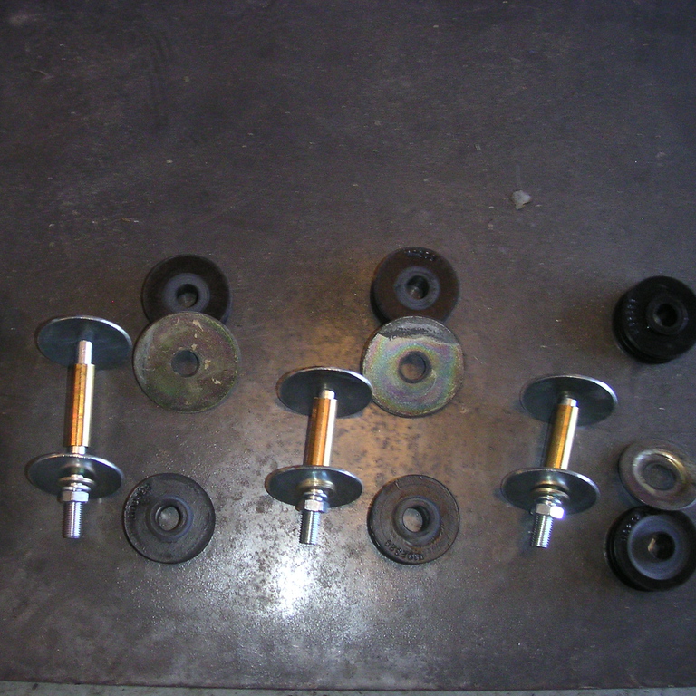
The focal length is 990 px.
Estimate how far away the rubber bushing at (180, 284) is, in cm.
71.3
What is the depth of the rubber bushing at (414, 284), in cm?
72.1
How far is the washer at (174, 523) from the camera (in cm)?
67.6
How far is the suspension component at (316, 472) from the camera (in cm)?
67.0
